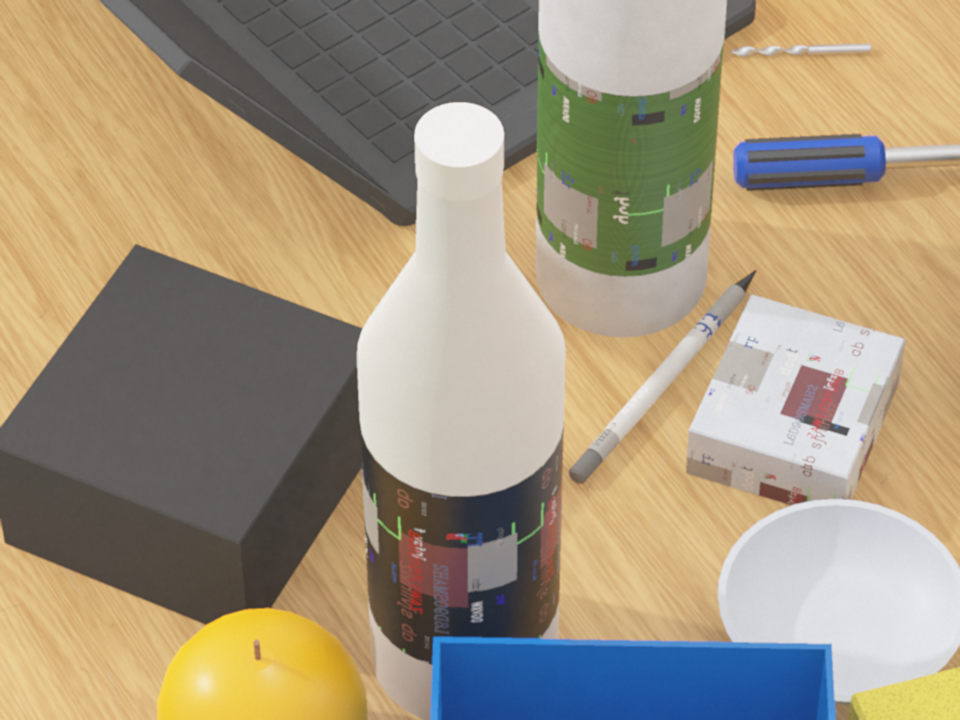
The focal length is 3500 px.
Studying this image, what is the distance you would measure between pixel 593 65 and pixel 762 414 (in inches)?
6.60

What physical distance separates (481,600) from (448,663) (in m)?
0.028

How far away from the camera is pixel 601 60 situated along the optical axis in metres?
1.398

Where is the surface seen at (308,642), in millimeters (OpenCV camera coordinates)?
(-65, 108, 1335)

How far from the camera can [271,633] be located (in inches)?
52.51

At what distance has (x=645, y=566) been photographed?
1445 millimetres

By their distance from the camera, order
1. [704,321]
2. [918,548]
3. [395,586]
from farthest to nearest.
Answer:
1. [704,321]
2. [918,548]
3. [395,586]

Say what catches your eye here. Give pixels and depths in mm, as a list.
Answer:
- bottle (459, 424): 1250 mm

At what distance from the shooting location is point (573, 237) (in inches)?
58.53

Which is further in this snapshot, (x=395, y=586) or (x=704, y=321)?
(x=704, y=321)

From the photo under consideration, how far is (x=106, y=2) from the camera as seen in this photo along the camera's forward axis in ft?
4.641

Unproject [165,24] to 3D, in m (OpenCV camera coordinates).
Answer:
(-0.130, -0.138, 1.442)

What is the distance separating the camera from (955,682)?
135.9 centimetres

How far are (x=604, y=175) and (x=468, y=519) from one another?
0.215 meters

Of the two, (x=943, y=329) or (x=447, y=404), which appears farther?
(x=943, y=329)

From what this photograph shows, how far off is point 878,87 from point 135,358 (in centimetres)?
39.8

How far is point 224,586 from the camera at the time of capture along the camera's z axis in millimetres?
1398

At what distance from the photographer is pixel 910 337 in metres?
1.525
